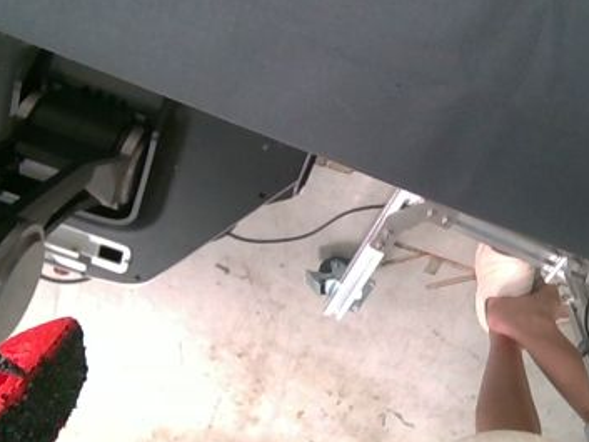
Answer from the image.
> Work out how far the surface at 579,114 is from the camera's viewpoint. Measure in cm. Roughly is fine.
Roughly 25 cm.
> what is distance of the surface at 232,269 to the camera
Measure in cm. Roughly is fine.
Roughly 109 cm.
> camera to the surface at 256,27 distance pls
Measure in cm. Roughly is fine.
Roughly 24 cm.
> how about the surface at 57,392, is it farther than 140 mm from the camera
No.
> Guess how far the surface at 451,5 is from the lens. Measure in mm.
Roughly 232 mm.
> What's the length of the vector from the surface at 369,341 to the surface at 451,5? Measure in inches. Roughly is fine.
Roughly 36 in.
